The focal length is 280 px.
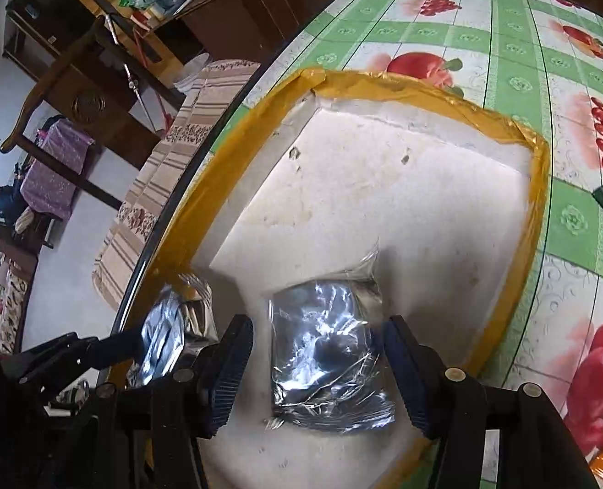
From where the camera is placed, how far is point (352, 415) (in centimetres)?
11.6

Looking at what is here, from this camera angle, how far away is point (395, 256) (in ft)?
0.512

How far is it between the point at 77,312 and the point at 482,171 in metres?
2.425

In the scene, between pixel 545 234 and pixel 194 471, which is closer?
pixel 194 471

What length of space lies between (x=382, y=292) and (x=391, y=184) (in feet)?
0.230

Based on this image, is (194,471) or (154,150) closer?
(194,471)

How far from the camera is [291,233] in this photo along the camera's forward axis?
189 millimetres

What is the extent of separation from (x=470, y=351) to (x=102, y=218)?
243.8cm

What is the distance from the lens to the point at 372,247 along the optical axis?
0.164 meters

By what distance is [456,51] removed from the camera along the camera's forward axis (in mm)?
196

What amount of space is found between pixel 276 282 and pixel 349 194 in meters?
0.074

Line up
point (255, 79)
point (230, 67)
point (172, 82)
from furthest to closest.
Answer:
1. point (172, 82)
2. point (230, 67)
3. point (255, 79)

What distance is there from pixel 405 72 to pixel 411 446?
0.933 ft

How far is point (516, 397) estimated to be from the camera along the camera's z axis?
0.057 metres

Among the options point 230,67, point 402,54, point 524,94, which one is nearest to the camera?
point 524,94

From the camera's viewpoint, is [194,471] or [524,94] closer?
[194,471]

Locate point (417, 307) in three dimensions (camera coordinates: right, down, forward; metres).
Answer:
(0.063, 0.034, 0.141)

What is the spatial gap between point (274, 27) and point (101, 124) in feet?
3.125

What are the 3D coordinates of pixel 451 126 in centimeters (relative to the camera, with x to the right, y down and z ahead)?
(9.7, -7.8, 15.3)

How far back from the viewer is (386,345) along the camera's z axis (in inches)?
4.26

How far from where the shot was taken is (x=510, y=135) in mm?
123

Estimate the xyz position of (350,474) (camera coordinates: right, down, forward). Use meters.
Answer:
(0.026, 0.131, 0.118)

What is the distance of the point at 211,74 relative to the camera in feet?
2.196
